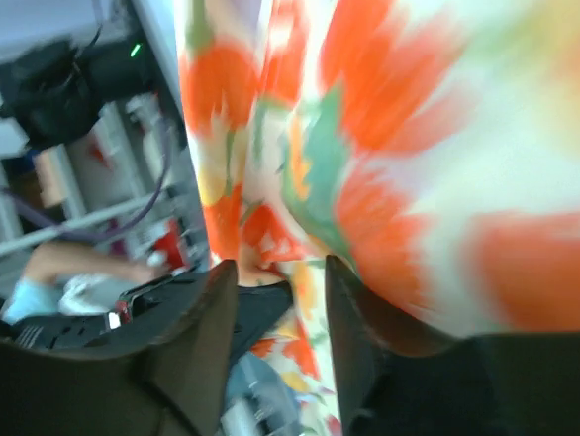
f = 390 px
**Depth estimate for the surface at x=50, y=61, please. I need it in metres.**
The camera is 0.376 m from the surface at x=50, y=61.

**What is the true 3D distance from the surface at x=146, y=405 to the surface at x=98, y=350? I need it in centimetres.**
I get 1.4 cm.

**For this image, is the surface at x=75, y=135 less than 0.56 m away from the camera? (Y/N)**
Y

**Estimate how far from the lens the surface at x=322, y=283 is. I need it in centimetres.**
It's roughly 15.9 cm from the lens.

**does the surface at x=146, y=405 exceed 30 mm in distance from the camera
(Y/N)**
Y

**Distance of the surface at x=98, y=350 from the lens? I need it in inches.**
Approximately 2.6 in.

